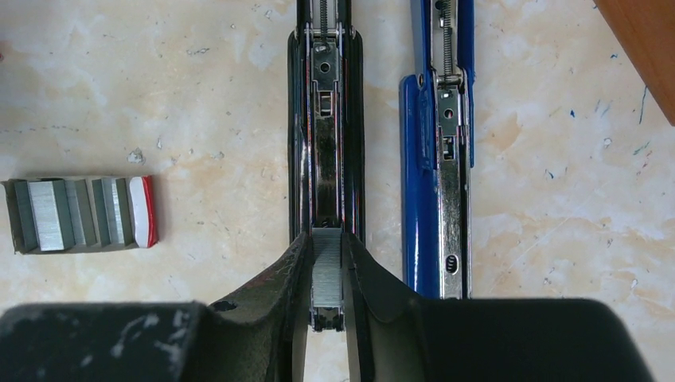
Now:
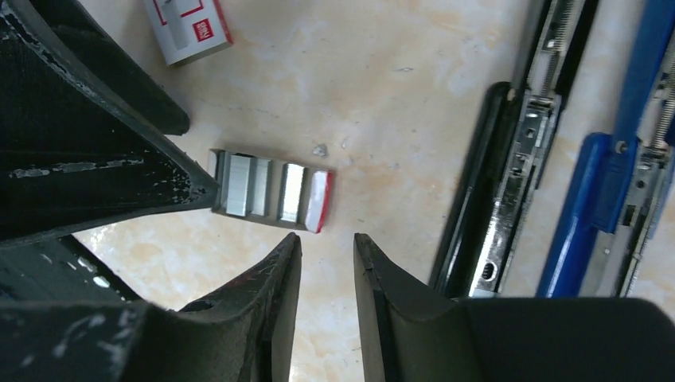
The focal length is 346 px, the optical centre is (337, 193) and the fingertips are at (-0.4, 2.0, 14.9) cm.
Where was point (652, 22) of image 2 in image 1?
out of view
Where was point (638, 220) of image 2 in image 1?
[460, 152]
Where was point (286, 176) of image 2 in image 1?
[102, 193]
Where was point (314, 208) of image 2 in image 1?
[139, 221]
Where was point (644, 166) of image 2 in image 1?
[445, 94]
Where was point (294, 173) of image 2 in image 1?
[108, 187]
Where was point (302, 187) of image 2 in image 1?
[120, 200]
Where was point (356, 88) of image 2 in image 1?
[155, 81]
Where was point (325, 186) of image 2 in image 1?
[146, 194]
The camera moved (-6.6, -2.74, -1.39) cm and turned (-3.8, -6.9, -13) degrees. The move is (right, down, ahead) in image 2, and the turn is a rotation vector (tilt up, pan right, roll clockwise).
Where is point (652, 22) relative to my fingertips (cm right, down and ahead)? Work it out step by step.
Same point in image 1: out of view, so can't triangulate
Depth by eye ≈ 15.7 cm
Right of the camera ≈ 14.5 cm
Down from the camera ≈ -7.8 cm
Offset = (right, down, depth) − fingertips = (14.5, -7.8, 15.7) − (-0.4, 2.0, 14.9) = (14.9, -9.8, 0.8) cm
Between the fingers? no
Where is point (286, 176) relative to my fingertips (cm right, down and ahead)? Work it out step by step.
Same point in image 1: (102, 193)
Lens distortion: small
Without the rotation = (102, 193) rotated by (3.8, 6.9, 13) degrees = (165, 126)
Shift in x = 165 − 286 = -121 px
Pixels from centre = 165 − 337 = -172 px
Depth = (focal length × move right − pixels from centre × move ahead) / shift = (346 × (-6.6) − (-172) × (-1.39)) / (-121) = (-2283.6 − 239.08) / (-121) = -2522.68 / (-121) = 20.8 cm
Right of the camera = (x − centre x) × depth / focal length = (286 − 337) × 20.8 / 346 = -3.1 cm
Down from the camera = (y − centre y) × depth / focal length = (176 − 193) × 20.8 / 346 = -1.0 cm
Offset = (right, down, depth) − fingertips = (-3.1, -1.0, 20.8) − (-0.4, 2.0, 14.9) = (-2.7, -3.0, 5.9) cm
Between the fingers? no
